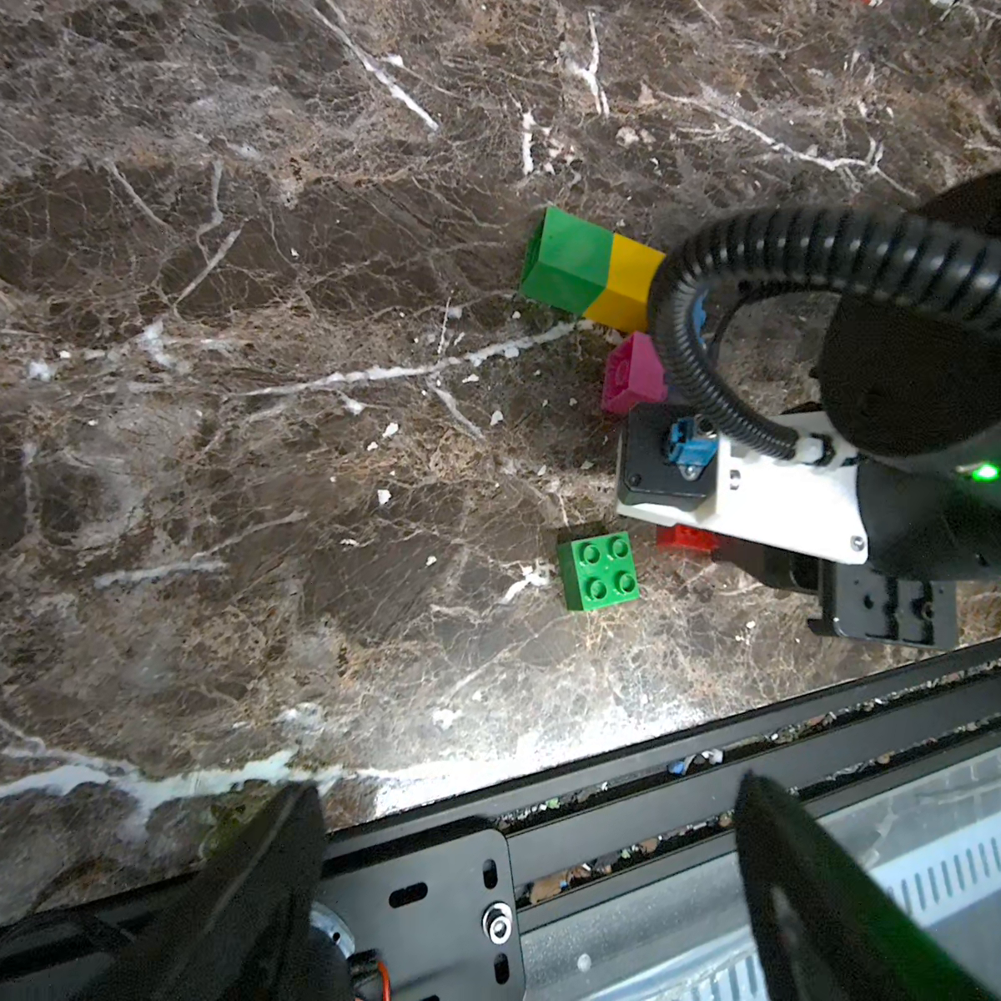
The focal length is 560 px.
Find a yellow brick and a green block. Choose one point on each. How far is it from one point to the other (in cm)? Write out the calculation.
Yellow brick: pixel (615, 310), depth ≈ 30.9 cm
Green block: pixel (598, 560), depth ≈ 27.2 cm
Gap in the image plane ≈ 12.5 cm
Depth gap = 30.9 - 27.2 = 3.7 cm
Distance = √(gap in the image plane² + depth gap²) = √(12.5² + 3.7²) = 13.0 cm
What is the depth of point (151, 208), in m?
0.26
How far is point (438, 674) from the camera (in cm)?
26.1
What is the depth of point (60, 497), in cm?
22.7
